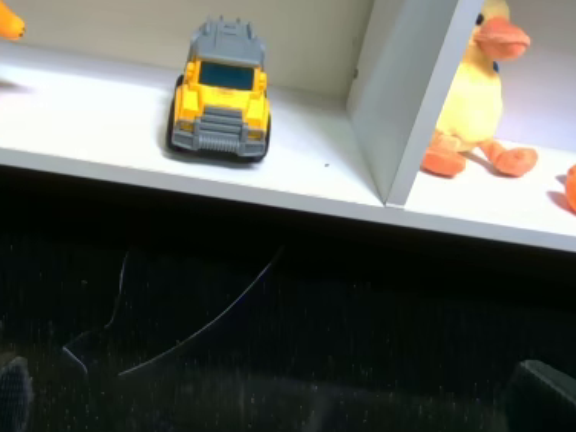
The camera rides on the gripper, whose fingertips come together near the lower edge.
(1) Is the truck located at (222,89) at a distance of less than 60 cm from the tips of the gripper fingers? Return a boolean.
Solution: True
